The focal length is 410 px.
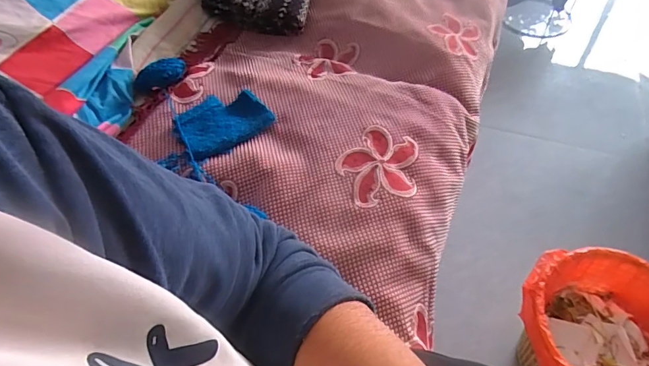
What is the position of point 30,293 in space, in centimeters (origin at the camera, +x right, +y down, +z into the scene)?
(-9.3, 3.5, 13.4)

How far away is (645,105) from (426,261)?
1.21 meters

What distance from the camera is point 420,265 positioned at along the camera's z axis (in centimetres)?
60.1

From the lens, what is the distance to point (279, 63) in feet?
2.68

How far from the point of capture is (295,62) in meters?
0.81

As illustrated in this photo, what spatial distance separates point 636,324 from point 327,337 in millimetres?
816

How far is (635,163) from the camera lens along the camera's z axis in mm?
1219

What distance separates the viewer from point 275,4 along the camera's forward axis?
84.1 cm

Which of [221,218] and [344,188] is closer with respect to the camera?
[221,218]

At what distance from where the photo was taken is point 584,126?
52.40 inches

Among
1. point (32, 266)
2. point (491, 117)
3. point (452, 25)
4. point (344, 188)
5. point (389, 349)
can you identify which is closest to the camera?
point (32, 266)

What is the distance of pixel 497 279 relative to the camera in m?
1.01

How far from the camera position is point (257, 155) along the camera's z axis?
65.8 cm

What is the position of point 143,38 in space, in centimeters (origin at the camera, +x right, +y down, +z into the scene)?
(-34.9, -27.8, 80.7)

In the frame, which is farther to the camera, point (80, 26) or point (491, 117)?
point (491, 117)

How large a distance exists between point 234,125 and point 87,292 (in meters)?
0.55

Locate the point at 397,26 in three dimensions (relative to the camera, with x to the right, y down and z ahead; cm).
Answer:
(15.7, -33.7, 88.7)

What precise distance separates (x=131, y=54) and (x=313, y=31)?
35.8 cm

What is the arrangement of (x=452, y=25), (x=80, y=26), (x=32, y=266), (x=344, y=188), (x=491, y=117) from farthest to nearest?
(x=491, y=117) > (x=452, y=25) > (x=80, y=26) > (x=344, y=188) > (x=32, y=266)

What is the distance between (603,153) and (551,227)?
1.237 feet

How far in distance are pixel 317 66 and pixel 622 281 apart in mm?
715

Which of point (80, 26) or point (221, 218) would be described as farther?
point (80, 26)

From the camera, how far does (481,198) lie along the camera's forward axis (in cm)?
111.0
